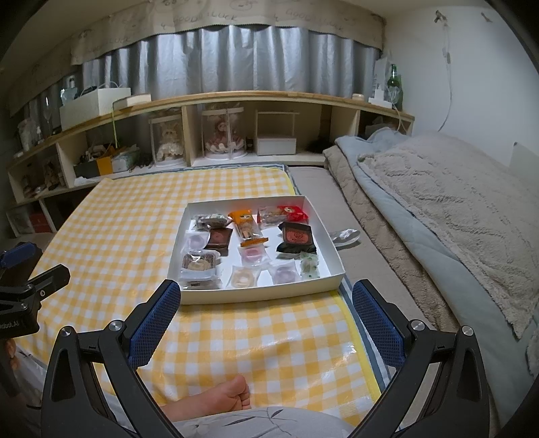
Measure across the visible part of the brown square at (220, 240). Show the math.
Real size ≈ 4.8 cm
Opposite edges: (209, 237), (229, 243)
Size in the image = √((229 − 209)² + (243 − 237)²) = 21 px
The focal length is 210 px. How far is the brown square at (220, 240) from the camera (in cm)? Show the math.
Distance from the camera = focal length × real size ÷ size in the image = 210 × 4.8 ÷ 21 = 48.0 cm
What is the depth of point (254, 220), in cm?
53.2
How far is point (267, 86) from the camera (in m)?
0.954
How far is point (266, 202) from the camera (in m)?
0.540
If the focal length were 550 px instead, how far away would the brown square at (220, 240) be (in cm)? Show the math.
Distance from the camera = focal length × real size ÷ size in the image = 550 × 4.8 ÷ 21 = 125.7 cm
